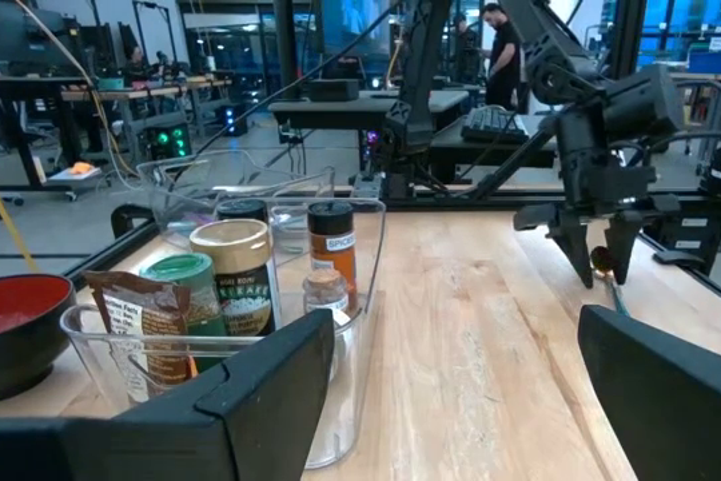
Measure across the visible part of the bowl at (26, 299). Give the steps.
Actual span ≈ 9.7 cm
Opposite edges: (29, 275), (29, 388)
Span in the image = 388 - 275 = 113 px
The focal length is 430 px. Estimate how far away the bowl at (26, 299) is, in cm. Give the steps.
Depth = focal length × actual span / span in the image = 430 × 9.7 / 113 = 36.9 cm
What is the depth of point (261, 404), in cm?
6.8
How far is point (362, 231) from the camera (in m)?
0.667
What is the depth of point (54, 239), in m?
2.752
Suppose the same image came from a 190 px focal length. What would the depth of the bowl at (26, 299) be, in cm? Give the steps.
Depth = focal length × actual span / span in the image = 190 × 9.7 / 113 = 16.3 cm
